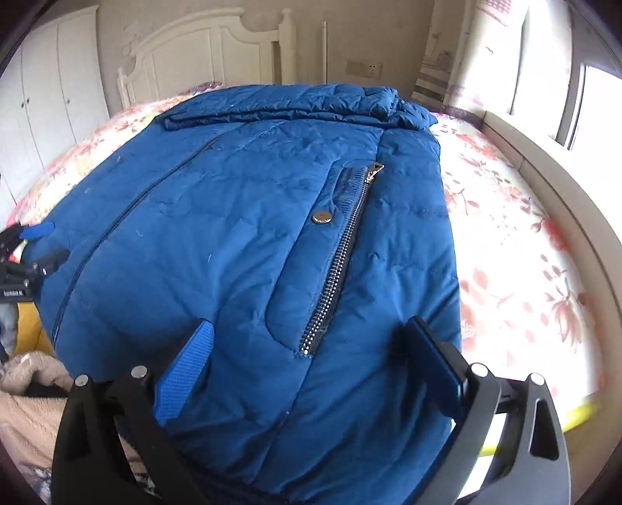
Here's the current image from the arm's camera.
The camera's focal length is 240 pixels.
Question: How far does the camera sit from pixel (282, 161) (cm)? Just the number.
Answer: 18.6

Question: Work out how far pixel (392, 317) is from the camera's viewpoint. Report lengths in cm. Just the number.
Answer: 10.0

Question: What is the distance between the camera and pixel (394, 108) (cm)? Just the number.
Answer: 26.8

Question: Estimate the true distance between pixel (282, 161) and pixel (165, 319). Report lengths in cm. Just the number.
Answer: 14.7

Question: For this image, determine the depth of pixel (165, 319). Report lengths in cm. Just the number.
Answer: 10.0

Question: Estimate how far from the lens pixel (501, 140) is. Report lengths in cm. Just the number.
Answer: 32.9

Question: I want to know how far pixel (392, 317) is from pixel (501, 140). Report lengths in cm. Just the number.
Answer: 48.8

